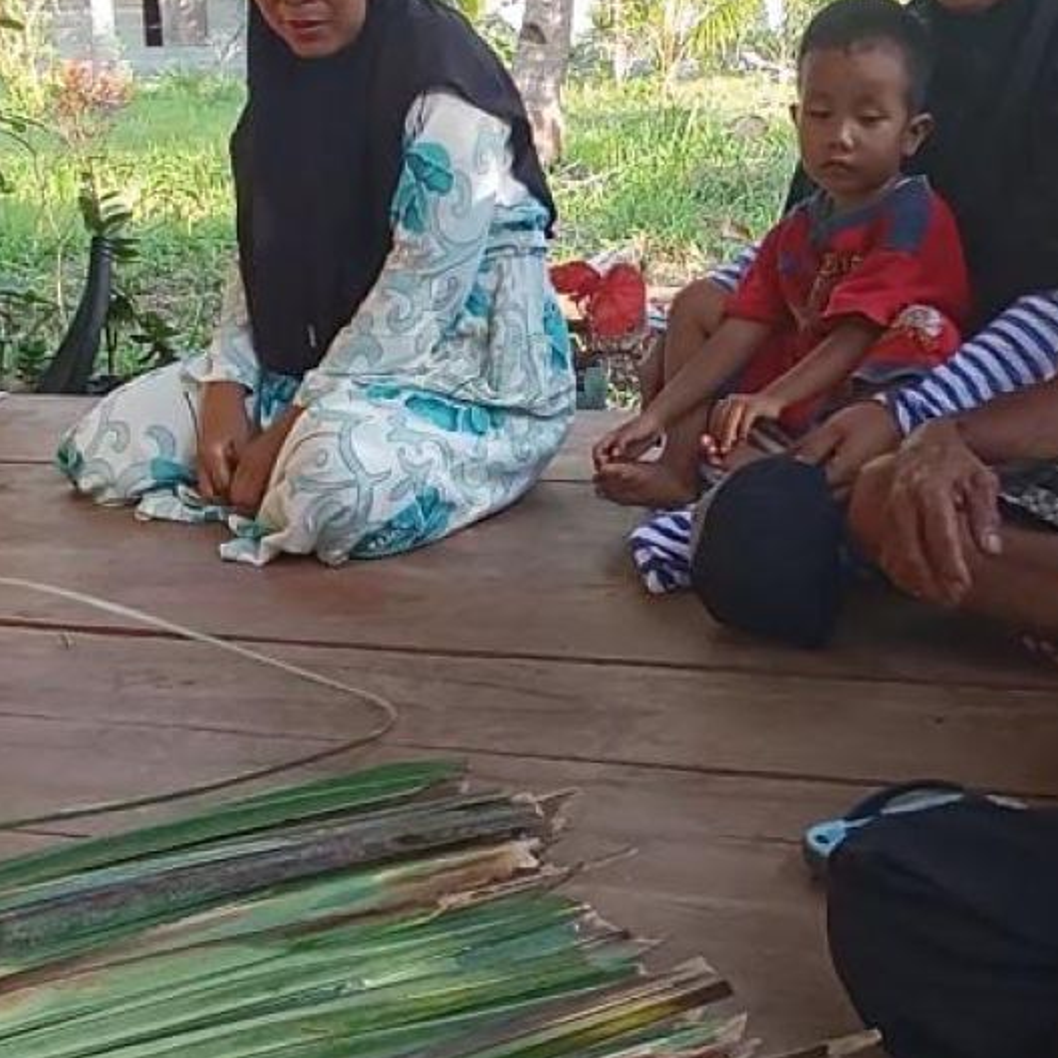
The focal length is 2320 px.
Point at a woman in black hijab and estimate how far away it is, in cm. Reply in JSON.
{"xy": [1000, 141], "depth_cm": 256.8}
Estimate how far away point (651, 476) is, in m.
2.713
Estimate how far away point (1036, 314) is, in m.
2.531
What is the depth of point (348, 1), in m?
2.775
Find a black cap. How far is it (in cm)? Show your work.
Pixel: (773, 553)
Edge pixels: (763, 458), (779, 639)
Size in pixels = sqrt((779 - 763)^2 + (639 - 458)^2) = 182 px
Physical size ≈ 18.0 cm
Distance = focal length * physical size / size in pixels = 2320 * 18.0 / 182 = 229.5 cm
